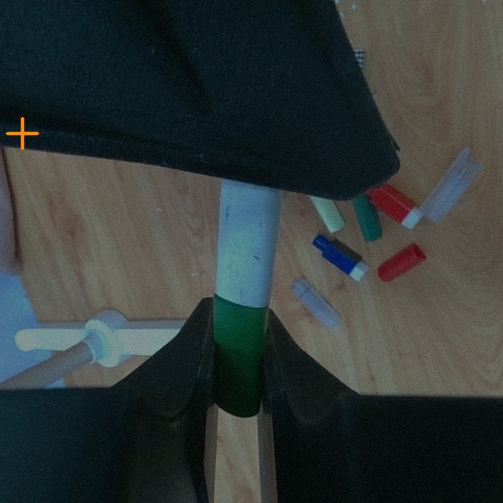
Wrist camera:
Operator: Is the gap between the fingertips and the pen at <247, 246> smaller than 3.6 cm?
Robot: no
